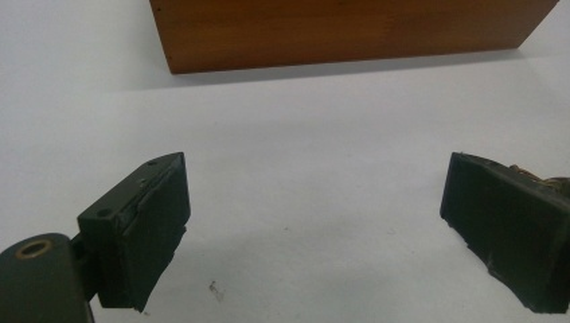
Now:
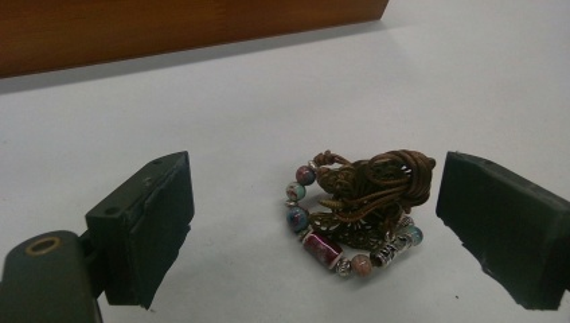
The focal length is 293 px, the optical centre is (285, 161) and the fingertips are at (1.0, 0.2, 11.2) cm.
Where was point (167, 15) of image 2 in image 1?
[344, 31]
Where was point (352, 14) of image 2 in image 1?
[494, 42]
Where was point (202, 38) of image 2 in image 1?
[362, 52]
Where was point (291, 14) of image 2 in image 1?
[441, 38]
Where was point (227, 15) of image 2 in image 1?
[390, 34]
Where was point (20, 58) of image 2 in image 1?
[224, 57]
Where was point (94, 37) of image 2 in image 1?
[282, 44]
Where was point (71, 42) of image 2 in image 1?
[264, 47]
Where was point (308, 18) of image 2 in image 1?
[454, 42]
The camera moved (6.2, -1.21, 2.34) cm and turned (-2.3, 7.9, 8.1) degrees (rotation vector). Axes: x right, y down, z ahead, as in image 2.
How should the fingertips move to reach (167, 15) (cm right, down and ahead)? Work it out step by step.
In image 1: (344, 31)
Lens distortion: small
Without the rotation = (344, 31) rotated by (2.3, -7.9, -8.1) degrees = (284, 14)
Shift in x = 284 - 167 = 117 px
Pixels from centre = 284 - 285 = -1 px
Depth = (focal length * move right - pixels from centre * move ahead) / shift = (293 * 6.2 - (-1) * 2.34) / 117 = (1816.6 - (-2.34)) / 117 = 1818.94 / 117 = 15.5 cm
Right of the camera = (x - centre x) * depth / focal length = (167 - 285) * 15.5 / 293 = -6.2 cm
Down from the camera = (y - centre y) * depth / focal length = (15 - 161) * 15.5 / 293 = -7.7 cm
From the fingertips = (right, down, depth) - fingertips = (-6.2, -7.7, 15.5) - (1.0, 0.2, 11.2) = (-7.2, -7.9, 4.3) cm
Between the fingers? no
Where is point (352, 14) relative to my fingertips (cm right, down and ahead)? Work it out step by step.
In image 1: (494, 42)
Lens distortion: small
Without the rotation = (494, 42) rotated by (2.3, -7.9, -8.1) degrees = (424, 14)
Shift in x = 424 - 352 = 72 px
Pixels from centre = 424 - 285 = 139 px
Depth = (focal length * move right - pixels from centre * move ahead) / shift = (293 * 6.2 - 139 * 2.34) / 72 = (1816.6 - 325.26) / 72 = 1491.34 / 72 = 20.7 cm
Right of the camera ~ 4.8 cm
Down from the camera ~ -10.5 cm
From the fingertips = (right, down, depth) - fingertips = (4.8, -10.5, 20.7) - (1.0, 0.2, 11.2) = (3.8, -10.7, 9.5) cm
Between the fingers? no
